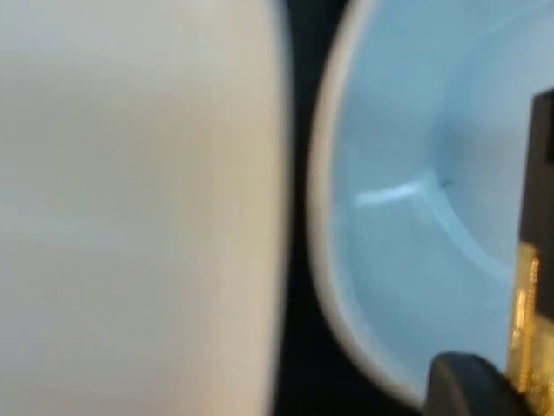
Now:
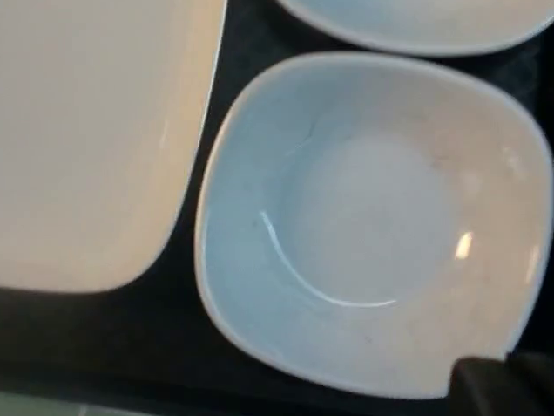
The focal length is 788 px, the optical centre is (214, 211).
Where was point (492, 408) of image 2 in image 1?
on the gripper
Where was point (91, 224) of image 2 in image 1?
out of view
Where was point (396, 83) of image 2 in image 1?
out of view
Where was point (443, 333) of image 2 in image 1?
out of view
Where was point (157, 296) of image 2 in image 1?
out of view
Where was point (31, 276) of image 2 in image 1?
out of view
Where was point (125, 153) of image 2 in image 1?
out of view
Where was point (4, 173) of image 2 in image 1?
out of view
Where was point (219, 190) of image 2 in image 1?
out of view
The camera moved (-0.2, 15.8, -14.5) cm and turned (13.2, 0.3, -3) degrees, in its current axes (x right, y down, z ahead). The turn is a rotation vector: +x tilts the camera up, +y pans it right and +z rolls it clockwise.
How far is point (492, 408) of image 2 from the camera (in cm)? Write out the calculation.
Match in image 1: it moves with the camera, so can't triangulate
Depth ≈ 9.8 cm
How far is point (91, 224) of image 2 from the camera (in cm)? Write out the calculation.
Match in image 1: out of view, so can't triangulate
Depth ≈ 33.3 cm
